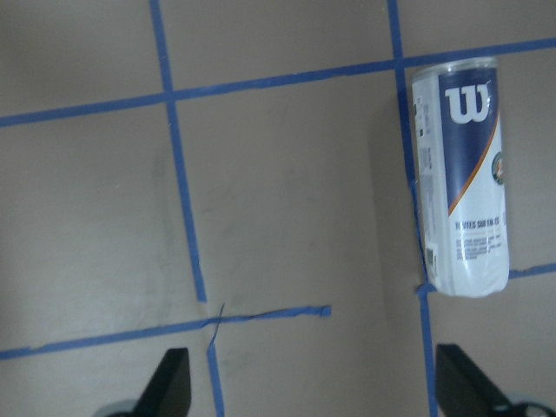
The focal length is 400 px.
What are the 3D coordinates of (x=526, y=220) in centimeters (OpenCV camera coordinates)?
(27.2, 1.1, 44.2)

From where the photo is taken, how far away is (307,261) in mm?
436

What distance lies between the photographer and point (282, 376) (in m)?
0.450

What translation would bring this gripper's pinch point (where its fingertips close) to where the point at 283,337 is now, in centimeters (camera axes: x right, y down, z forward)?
(-0.7, 8.3, 28.5)

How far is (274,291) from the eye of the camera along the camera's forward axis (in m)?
0.439

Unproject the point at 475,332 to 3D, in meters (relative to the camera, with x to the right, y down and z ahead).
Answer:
(0.222, 0.138, 0.454)

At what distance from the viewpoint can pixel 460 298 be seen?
449mm

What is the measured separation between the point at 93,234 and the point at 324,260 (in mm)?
246

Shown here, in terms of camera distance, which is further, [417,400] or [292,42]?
[417,400]

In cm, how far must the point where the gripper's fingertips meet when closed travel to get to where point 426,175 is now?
27.6

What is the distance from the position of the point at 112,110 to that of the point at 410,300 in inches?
14.77

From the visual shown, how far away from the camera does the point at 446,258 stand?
0.383 metres

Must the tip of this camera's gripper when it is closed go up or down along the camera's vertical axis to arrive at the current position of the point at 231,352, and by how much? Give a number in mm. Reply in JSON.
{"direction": "down", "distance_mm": 99}

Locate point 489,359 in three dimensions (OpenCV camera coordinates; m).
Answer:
(0.240, 0.170, 0.458)

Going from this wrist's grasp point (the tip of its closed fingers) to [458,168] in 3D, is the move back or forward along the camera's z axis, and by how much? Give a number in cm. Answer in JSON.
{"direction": "forward", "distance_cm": 20.6}

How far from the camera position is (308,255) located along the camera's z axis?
43.6cm

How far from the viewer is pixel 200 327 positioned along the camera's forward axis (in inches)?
17.34

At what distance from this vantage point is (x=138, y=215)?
423 mm

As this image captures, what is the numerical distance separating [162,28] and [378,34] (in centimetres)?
21.8

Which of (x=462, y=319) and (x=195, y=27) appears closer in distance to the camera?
(x=195, y=27)

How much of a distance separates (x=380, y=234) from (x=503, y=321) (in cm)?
17.6

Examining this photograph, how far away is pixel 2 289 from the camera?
1.399 feet

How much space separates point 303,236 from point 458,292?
161 mm

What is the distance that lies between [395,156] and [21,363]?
46.2 cm
